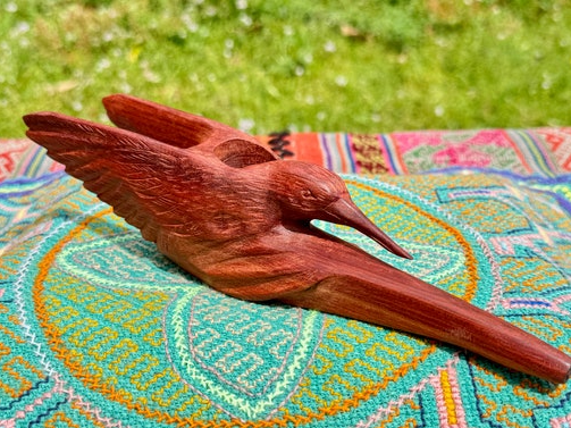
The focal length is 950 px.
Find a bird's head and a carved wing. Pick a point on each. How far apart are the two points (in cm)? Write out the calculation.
Bird's head: at (322, 200), depth ≈ 27.0 cm
Carved wing: at (126, 169), depth ≈ 28.2 cm
Gap across the image ≈ 5.9 cm
Depth gap = 28.2 − 27.0 = 1.2 cm
Straight-line distance = √(gap across the image² + depth gap²) = √(5.9² + 1.2²) = 6.0 cm
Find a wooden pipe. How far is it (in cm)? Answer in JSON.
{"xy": [265, 226], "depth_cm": 27.6}
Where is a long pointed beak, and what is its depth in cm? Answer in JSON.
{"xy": [361, 225], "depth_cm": 27.3}
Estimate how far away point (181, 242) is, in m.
0.289
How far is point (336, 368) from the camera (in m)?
0.268
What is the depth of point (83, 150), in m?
0.287
